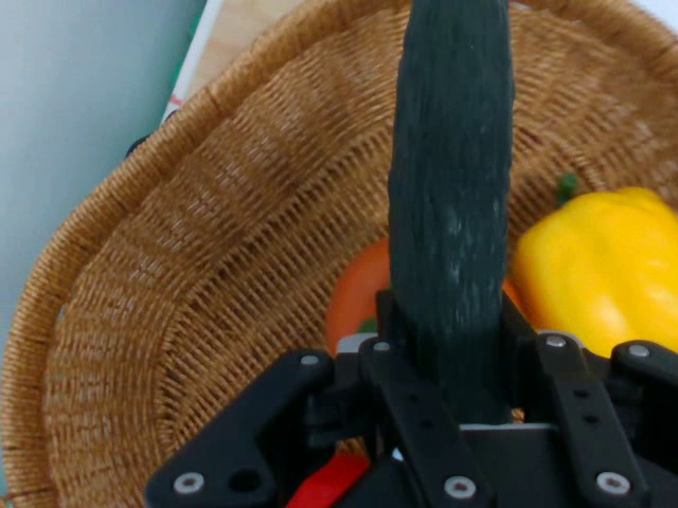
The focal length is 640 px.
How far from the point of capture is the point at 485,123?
0.157m

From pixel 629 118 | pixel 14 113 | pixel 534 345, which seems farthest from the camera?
pixel 14 113

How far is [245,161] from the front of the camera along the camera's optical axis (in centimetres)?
33.8

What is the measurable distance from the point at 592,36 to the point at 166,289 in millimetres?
247

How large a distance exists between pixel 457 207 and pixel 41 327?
24.2 cm

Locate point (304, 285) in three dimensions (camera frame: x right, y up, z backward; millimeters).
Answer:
(-19, -17, -346)

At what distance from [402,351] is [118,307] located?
23.5 centimetres

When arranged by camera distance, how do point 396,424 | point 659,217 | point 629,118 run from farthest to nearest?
point 629,118 > point 659,217 > point 396,424

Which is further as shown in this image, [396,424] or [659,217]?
[659,217]

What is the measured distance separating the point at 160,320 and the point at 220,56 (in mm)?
164

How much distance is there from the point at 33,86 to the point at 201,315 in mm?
188

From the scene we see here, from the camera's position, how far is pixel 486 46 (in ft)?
0.515

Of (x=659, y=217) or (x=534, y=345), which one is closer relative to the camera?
(x=534, y=345)

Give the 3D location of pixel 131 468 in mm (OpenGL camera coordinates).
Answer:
(-109, -114, -340)

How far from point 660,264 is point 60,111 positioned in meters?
0.359

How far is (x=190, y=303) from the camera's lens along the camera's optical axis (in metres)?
0.350

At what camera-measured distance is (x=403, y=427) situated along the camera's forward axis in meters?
0.110

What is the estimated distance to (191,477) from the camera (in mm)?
104

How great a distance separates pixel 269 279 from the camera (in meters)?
0.348

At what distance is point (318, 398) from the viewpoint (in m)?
0.140

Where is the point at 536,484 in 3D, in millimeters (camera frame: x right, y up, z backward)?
(31, -37, -103)

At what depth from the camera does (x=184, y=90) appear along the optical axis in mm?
409

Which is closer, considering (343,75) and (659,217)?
(659,217)
